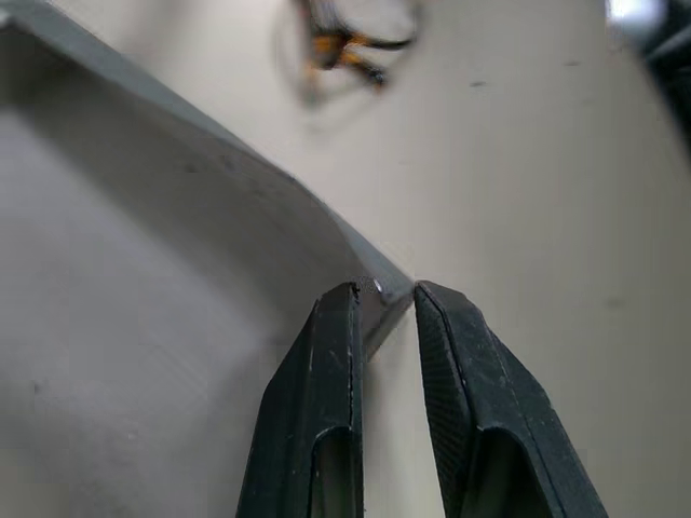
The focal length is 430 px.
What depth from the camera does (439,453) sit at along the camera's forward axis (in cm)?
7.3

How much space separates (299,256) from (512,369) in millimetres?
71

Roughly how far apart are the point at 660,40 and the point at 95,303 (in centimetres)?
21.2

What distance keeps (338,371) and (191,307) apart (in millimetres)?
68

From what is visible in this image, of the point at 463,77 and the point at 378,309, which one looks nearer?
the point at 378,309

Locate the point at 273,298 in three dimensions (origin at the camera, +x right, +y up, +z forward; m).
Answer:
(-0.021, -0.011, 0.119)

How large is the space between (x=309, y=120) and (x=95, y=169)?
72 millimetres

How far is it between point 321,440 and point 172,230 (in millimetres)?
92

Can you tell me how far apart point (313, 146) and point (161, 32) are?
0.263 ft

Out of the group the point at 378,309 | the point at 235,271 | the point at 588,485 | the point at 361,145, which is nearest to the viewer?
the point at 588,485

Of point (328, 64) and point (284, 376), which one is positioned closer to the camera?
point (284, 376)

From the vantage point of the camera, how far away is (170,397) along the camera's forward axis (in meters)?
0.113

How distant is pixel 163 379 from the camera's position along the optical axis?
0.114 metres

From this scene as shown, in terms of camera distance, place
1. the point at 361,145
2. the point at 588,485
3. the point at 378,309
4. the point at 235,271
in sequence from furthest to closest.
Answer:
the point at 361,145, the point at 235,271, the point at 378,309, the point at 588,485

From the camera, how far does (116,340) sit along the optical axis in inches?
4.69

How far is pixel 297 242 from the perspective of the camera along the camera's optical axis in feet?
0.412

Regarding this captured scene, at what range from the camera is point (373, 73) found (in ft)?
0.516

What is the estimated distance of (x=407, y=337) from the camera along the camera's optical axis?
0.113m

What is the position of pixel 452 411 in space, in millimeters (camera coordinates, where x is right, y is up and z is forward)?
(16, -24, 66)

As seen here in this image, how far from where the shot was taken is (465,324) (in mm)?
76

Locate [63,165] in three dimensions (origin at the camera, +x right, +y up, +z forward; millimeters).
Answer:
(-94, 30, 137)

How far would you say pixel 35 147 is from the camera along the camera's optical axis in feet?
0.453

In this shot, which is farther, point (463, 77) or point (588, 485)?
point (463, 77)
